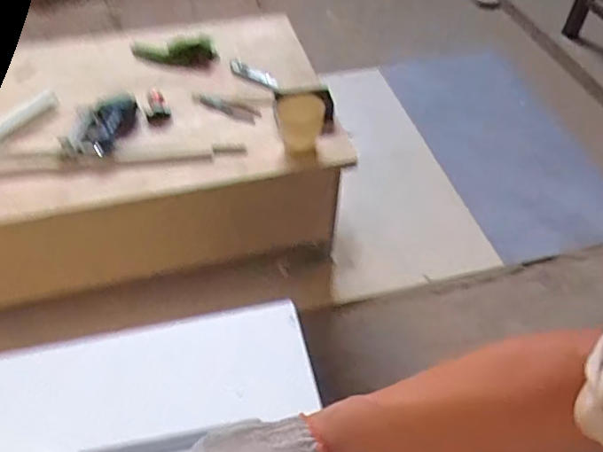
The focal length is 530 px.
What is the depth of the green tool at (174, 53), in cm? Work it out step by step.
Edges: (133, 55), (215, 49)
Physical span parallel to the image plane ≈ 27.3 cm
Span in pixels = √((215 − 133)² + (55 − 49)²) = 82 px
Distance from the camera = focal length × physical span / span in pixels = 530 × 27.3 / 82 = 176.5 cm
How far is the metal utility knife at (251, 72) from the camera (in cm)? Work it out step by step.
Edges: (229, 64), (278, 85)
Physical span parallel to the image plane ≈ 16.6 cm
Span in pixels = √((278 − 229)² + (85 − 64)²) = 53 px
Distance from the camera = focal length × physical span / span in pixels = 530 × 16.6 / 53 = 166.0 cm
